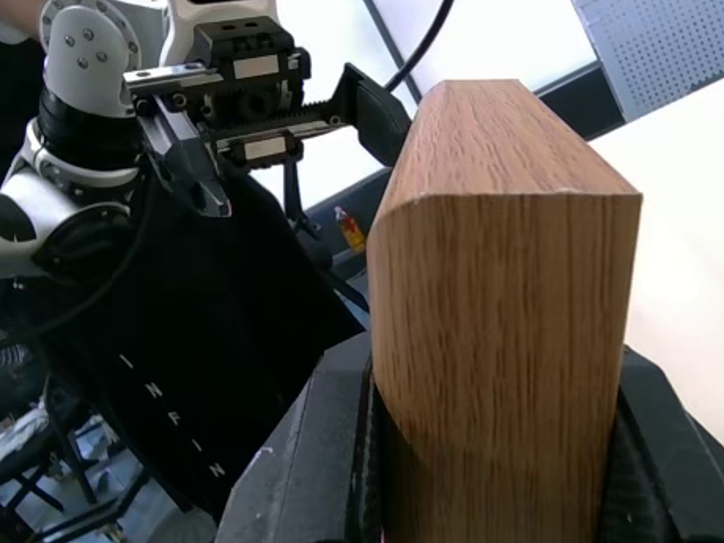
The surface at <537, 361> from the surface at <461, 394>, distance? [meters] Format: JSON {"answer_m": 0.009}
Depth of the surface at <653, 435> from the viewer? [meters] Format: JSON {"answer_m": 0.063}
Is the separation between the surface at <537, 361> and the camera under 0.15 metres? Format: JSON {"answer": true}
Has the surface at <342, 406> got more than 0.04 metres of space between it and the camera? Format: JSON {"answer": true}
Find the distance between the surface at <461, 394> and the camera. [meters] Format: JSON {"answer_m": 0.067}
